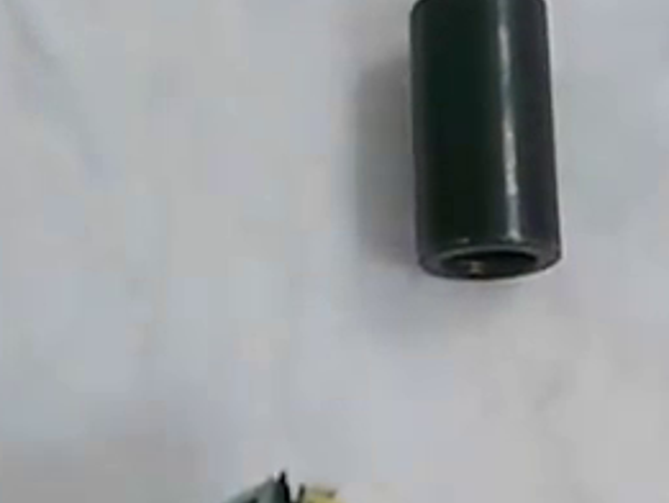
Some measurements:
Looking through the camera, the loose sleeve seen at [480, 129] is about 0.145 m away.
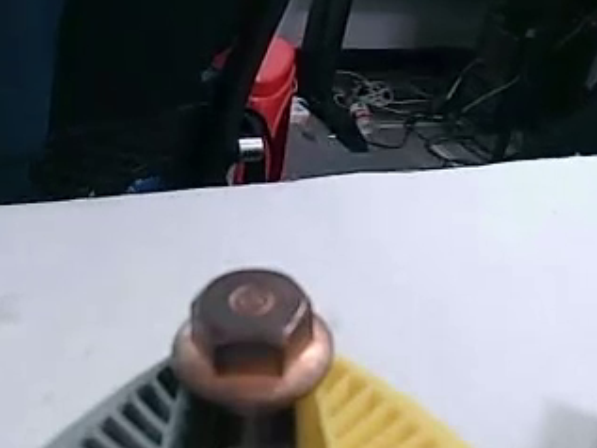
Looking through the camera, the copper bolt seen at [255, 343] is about 0.111 m away.
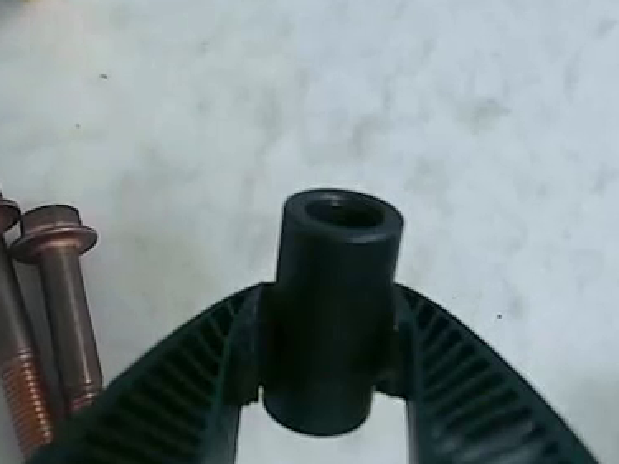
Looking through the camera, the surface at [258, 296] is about 0.130 m away.
